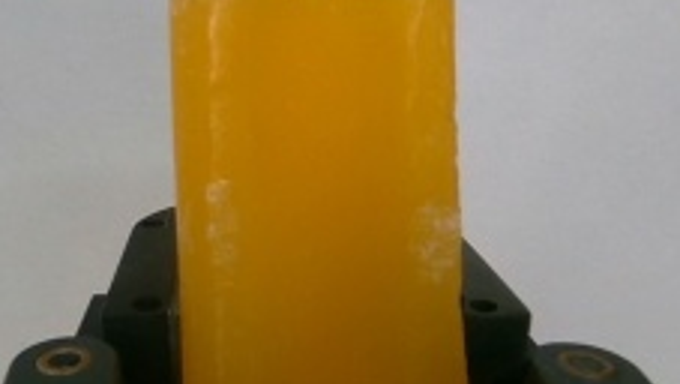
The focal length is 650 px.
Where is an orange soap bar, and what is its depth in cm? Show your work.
Location: (310, 49)
Edge pixels: (180, 304), (458, 295)
Apparent span = sqrt((458 - 180)^2 + (304 - 295)^2) = 278 px
Real span: about 3.4 cm
Depth = focal length * real span / apparent span = 650 * 3.4 / 278 = 7.9 cm
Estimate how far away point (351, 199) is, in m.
0.077
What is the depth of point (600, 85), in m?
0.185
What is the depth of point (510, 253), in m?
0.178
